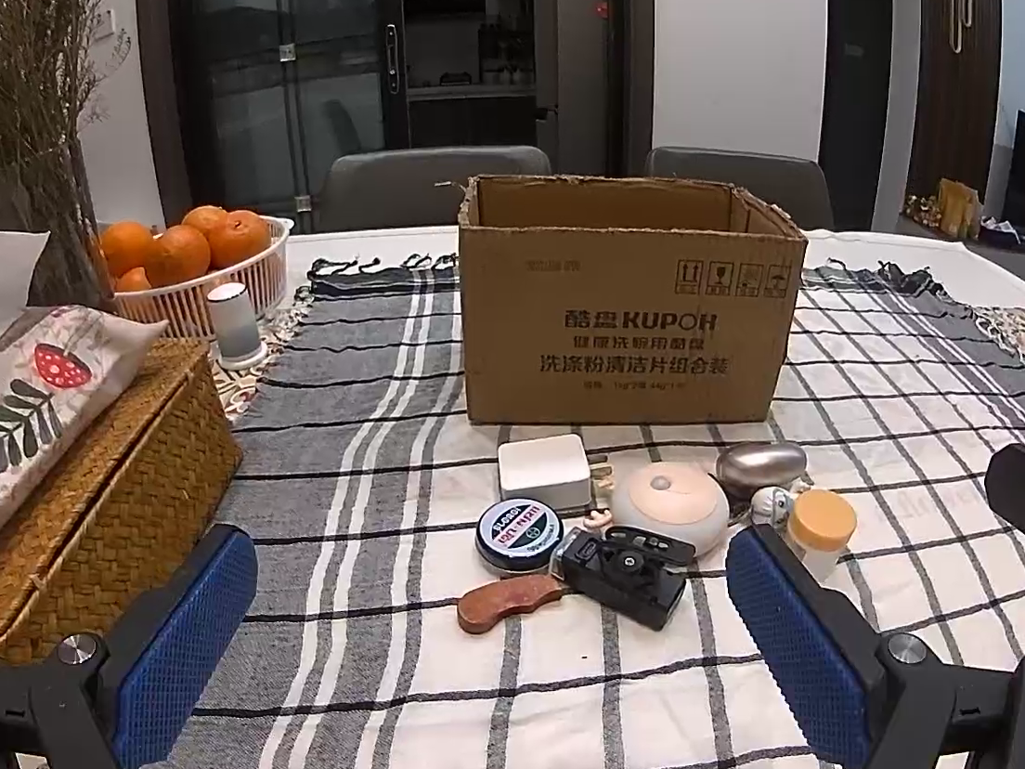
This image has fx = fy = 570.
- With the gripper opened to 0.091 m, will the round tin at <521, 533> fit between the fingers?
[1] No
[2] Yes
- 2
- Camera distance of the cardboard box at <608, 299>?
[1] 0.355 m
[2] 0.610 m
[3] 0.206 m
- 1
